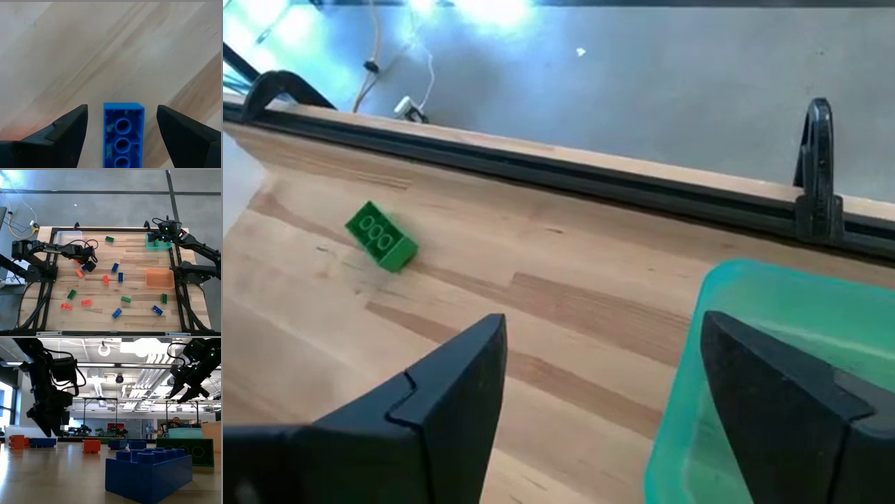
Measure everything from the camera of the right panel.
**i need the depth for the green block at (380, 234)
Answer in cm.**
roughly 38.2 centimeters

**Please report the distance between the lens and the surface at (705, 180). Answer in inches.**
roughly 12.8 inches

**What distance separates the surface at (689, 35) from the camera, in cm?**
roughly 161.4 centimeters

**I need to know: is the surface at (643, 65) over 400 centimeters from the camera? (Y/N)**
N

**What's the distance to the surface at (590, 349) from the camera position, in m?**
roughly 0.300 meters

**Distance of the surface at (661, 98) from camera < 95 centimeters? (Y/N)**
N

